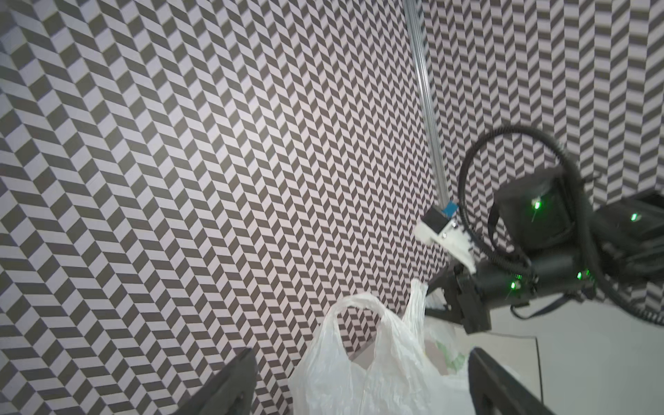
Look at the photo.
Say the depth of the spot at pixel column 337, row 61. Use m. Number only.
0.62
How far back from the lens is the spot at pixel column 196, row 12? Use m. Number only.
0.43
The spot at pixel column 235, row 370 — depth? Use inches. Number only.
3
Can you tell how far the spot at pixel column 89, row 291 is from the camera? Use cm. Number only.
40
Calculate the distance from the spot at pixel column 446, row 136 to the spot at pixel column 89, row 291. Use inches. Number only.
40
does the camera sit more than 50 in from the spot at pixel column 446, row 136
No
